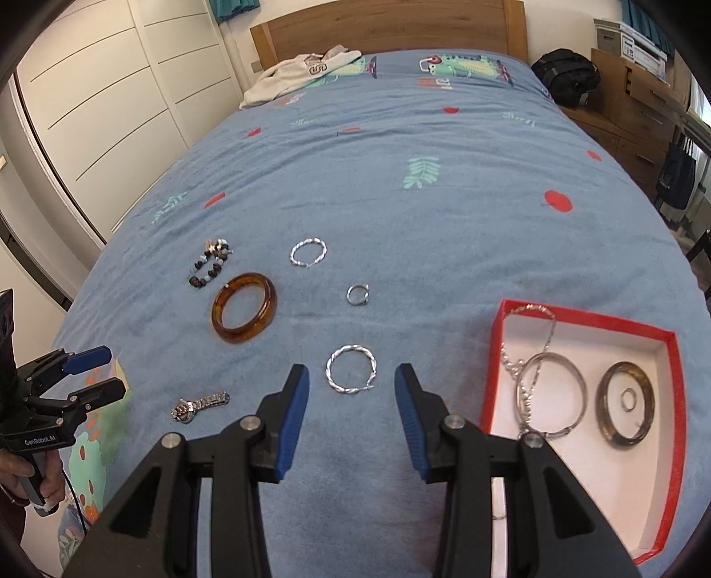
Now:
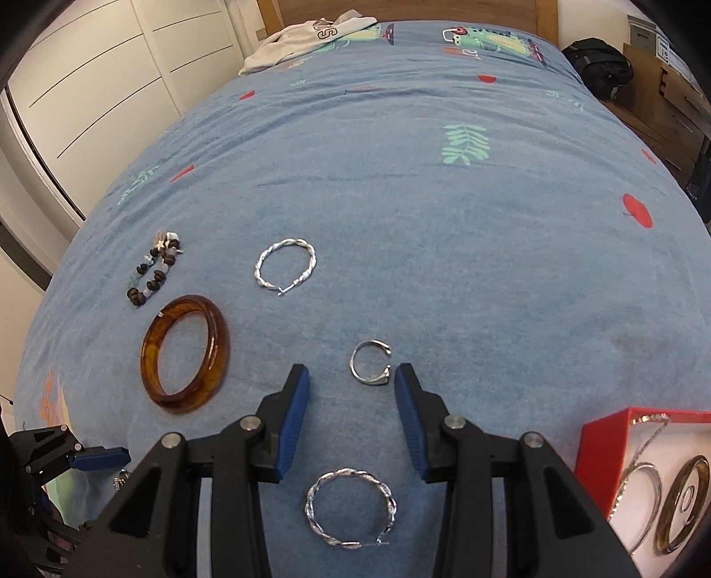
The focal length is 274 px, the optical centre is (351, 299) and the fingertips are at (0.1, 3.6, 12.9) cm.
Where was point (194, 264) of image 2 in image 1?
[244, 257]
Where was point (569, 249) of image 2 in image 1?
[482, 232]
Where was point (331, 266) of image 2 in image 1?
[335, 251]
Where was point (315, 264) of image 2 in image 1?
[326, 251]
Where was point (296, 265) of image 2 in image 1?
[315, 252]
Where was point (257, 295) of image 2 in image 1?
[293, 269]
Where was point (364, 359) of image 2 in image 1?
[355, 293]
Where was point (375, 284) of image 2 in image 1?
[360, 258]
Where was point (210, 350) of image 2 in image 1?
[267, 298]
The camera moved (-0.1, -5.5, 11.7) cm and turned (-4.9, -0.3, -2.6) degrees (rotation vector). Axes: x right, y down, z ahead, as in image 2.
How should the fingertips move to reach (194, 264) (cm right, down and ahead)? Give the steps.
Match in image 1: (244, 257)
Lens distortion: too large to triangulate
Depth ≈ 18.8 cm
Right of the camera ≈ -12.3 cm
Down from the camera ≈ -2.8 cm
Offset = (right, down, depth) − fingertips = (-12.3, -2.8, 18.8) − (0.1, 3.6, 12.9) = (-12.4, -6.4, 5.9) cm
Between the fingers? no
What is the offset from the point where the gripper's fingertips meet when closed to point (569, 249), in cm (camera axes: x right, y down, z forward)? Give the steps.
Match in image 1: (482, 232)
Lens distortion: too large to triangulate
Depth ≈ 13.9 cm
Right of the camera ≈ 14.7 cm
Down from the camera ≈ -3.4 cm
Offset = (right, down, depth) − fingertips = (14.7, -3.4, 13.9) − (0.1, 3.6, 12.9) = (14.6, -7.0, 1.0) cm
Between the fingers? no
